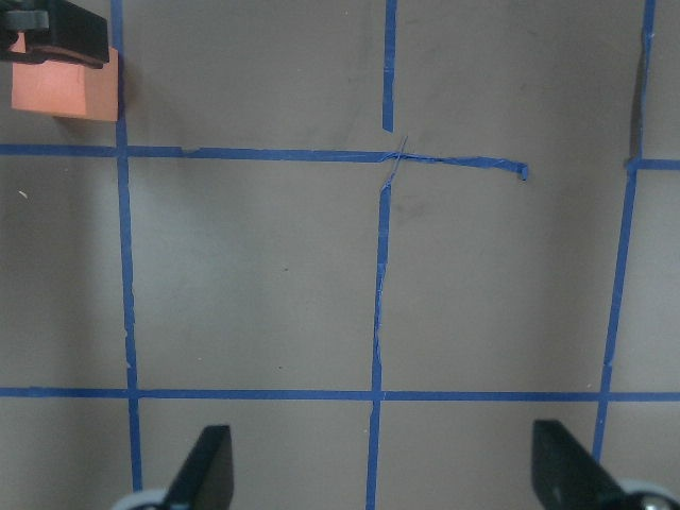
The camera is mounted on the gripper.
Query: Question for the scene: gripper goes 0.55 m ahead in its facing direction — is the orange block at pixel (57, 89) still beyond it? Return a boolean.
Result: false
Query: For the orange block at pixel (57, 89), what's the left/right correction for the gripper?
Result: I'd say 0.235 m left.
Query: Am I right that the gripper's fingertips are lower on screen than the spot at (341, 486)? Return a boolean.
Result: False.
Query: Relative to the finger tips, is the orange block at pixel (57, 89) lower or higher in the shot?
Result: The orange block at pixel (57, 89) is higher in the shot.
